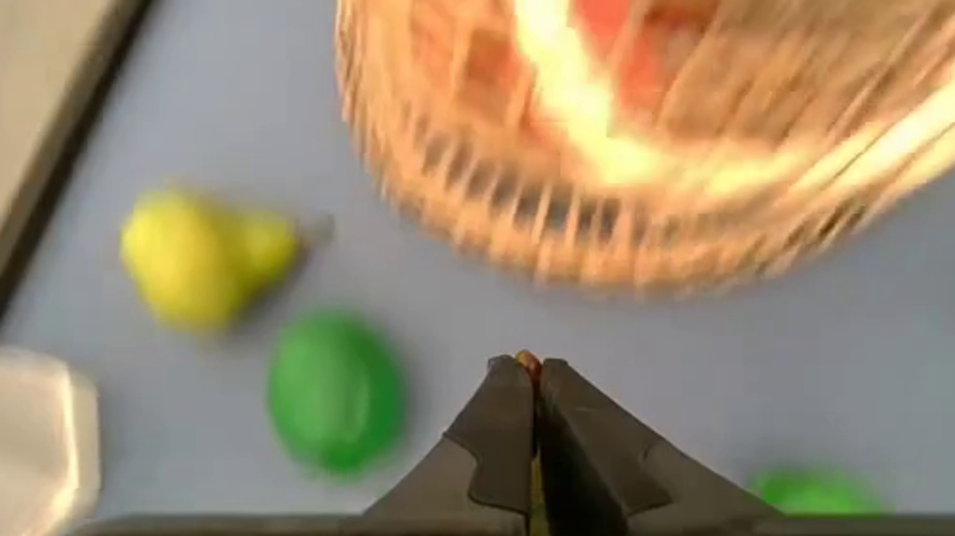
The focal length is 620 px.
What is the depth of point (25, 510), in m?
0.336
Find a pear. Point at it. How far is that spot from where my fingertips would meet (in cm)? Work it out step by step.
Where the fingertips would meet: pixel (531, 396), depth ≈ 11.0 cm
Pear: pixel (208, 252), depth ≈ 33.5 cm
Ahead = object depth - fingertip depth = 33.5 - 11.0 = 22.5 cm
Right of the fingertips ≈ -15.4 cm
Down from the fingertips ≈ -3.8 cm
Distance = sqrt(ahead^2 + right^2 + down^2) = sqrt(22.5^2 + (-15.4)^2 + (-3.8)^2) = 27.5 cm
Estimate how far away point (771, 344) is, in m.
0.309
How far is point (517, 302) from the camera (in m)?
0.346
